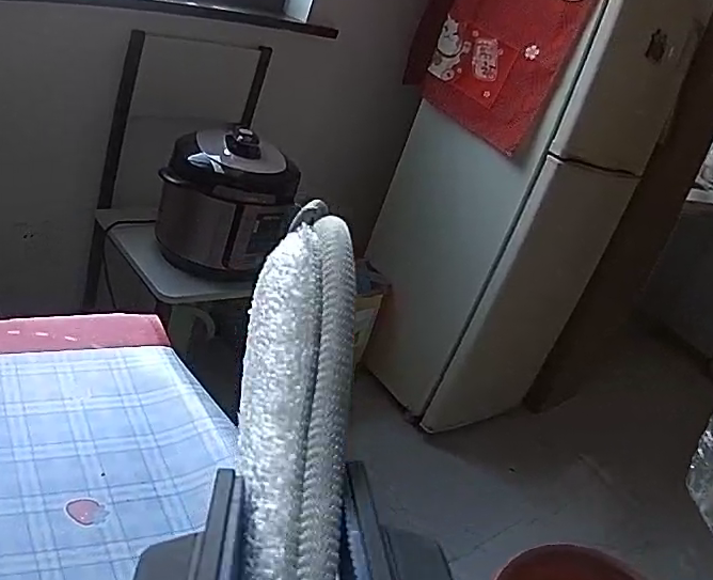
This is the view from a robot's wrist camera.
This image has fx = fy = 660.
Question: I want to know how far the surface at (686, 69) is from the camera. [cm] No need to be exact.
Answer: Relative to the camera, the surface at (686, 69) sits at a depth of 162 centimeters.

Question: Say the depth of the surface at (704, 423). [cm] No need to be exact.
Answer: The surface at (704, 423) lies at roughly 258 centimeters from the camera.

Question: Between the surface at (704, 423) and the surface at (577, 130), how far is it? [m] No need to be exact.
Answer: As the crow flies, the surface at (577, 130) to the surface at (704, 423) is 1.80 meters.

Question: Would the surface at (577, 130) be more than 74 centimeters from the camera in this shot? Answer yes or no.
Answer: Yes

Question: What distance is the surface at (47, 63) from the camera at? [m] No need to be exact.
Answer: From where the picture was taken, the surface at (47, 63) is about 1.20 meters away.

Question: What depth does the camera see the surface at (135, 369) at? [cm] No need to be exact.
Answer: From the lens, the surface at (135, 369) is about 58 centimeters away.

